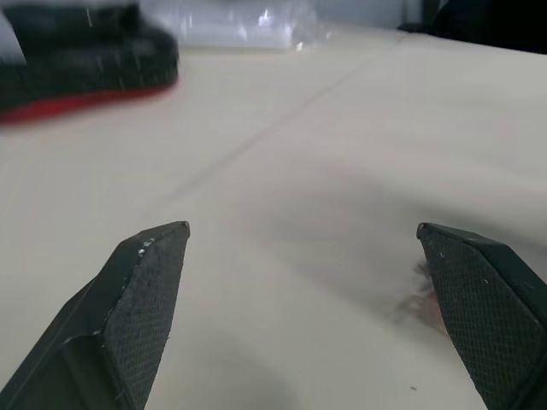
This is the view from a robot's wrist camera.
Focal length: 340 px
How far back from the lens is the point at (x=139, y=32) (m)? The point at (x=139, y=32) sits about 0.321 metres away.
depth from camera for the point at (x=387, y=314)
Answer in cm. The depth is 15.5 centimetres.
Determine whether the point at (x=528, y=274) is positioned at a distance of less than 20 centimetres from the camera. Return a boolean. True
